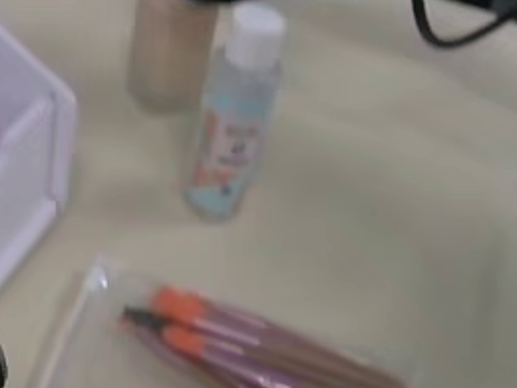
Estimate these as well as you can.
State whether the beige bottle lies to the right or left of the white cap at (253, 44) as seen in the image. left
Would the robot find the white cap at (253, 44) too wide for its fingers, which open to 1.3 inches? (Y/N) N
